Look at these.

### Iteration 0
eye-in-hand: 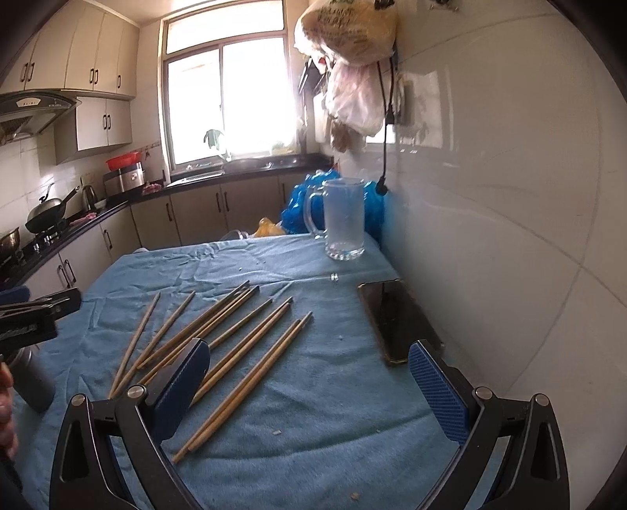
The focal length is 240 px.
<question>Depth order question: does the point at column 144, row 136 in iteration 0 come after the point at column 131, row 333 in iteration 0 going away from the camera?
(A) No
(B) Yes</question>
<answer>B</answer>

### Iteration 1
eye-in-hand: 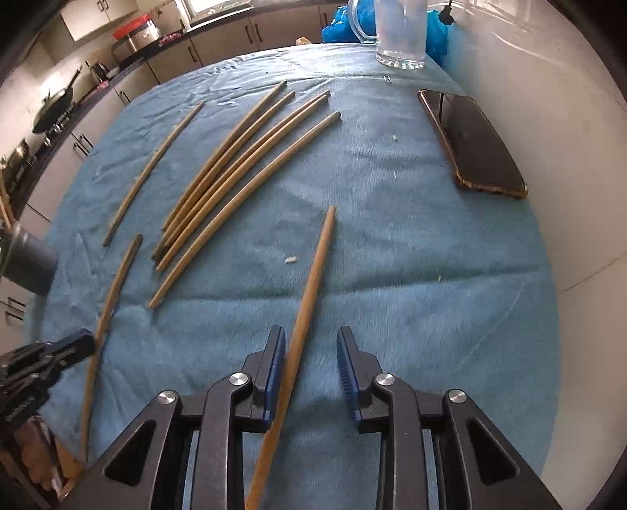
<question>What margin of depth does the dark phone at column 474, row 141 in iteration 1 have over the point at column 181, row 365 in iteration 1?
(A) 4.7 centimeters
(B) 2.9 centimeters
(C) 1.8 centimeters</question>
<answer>B</answer>
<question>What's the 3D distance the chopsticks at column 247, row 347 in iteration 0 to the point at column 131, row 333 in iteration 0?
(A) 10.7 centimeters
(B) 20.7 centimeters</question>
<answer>B</answer>
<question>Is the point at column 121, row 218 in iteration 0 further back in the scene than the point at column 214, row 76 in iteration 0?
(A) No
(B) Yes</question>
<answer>A</answer>
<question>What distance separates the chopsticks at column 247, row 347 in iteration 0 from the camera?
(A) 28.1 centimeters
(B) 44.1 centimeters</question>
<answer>A</answer>
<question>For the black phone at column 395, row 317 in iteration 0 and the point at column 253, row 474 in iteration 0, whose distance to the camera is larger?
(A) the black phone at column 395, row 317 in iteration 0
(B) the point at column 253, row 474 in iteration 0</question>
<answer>A</answer>
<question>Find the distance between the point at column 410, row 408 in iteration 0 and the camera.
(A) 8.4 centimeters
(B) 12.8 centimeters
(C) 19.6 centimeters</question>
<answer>C</answer>
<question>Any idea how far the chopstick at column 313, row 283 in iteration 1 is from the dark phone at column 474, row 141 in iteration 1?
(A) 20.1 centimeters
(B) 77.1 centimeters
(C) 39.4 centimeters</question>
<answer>A</answer>
